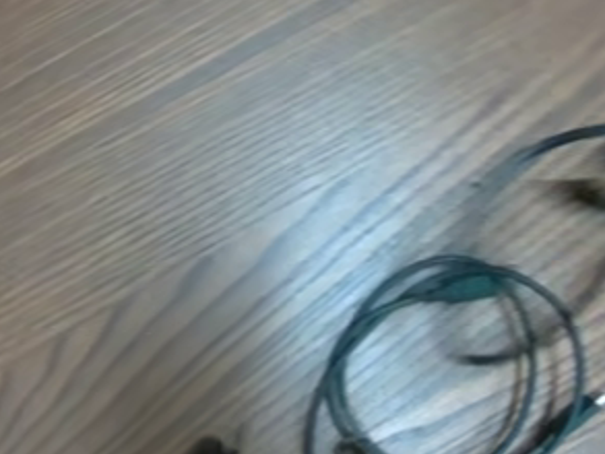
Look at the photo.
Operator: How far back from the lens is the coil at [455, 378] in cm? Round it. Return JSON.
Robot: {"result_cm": 34}
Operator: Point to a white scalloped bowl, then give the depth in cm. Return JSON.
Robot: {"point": null, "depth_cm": null}
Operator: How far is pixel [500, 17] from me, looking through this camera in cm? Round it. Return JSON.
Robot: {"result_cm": 37}
